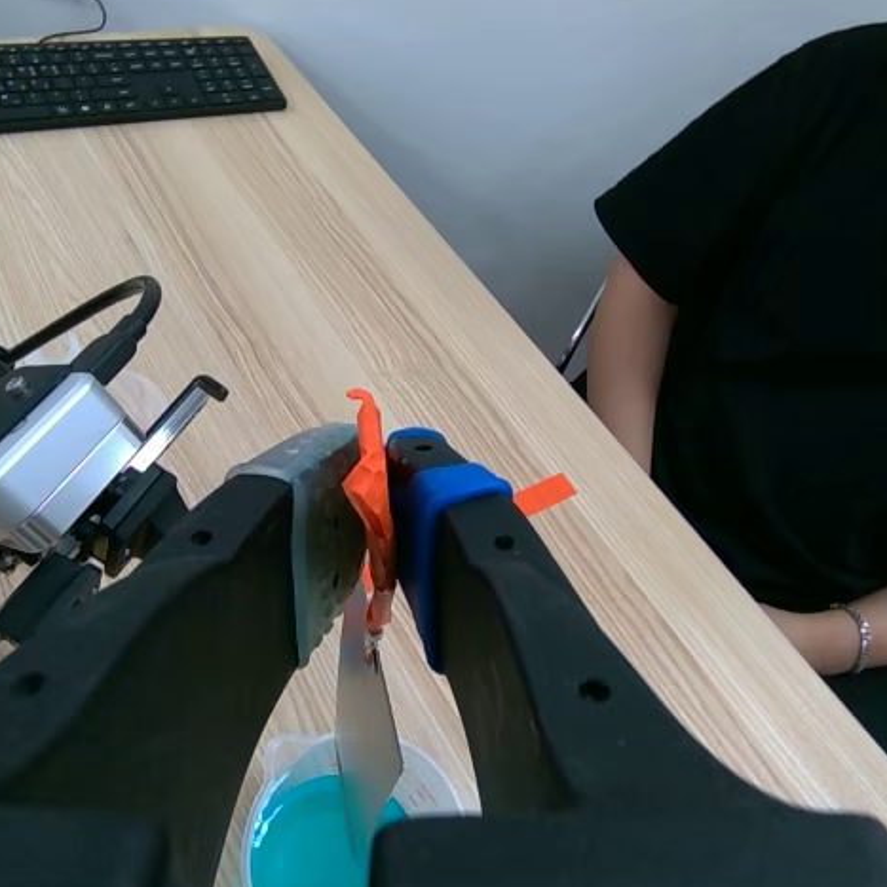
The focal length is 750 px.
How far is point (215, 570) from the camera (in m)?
0.082
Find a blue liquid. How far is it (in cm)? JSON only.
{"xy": [302, 859], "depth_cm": 34.0}
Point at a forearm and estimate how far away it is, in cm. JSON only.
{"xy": [631, 333], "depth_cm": 75.0}
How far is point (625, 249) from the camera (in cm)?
74.0
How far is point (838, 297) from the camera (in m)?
0.615
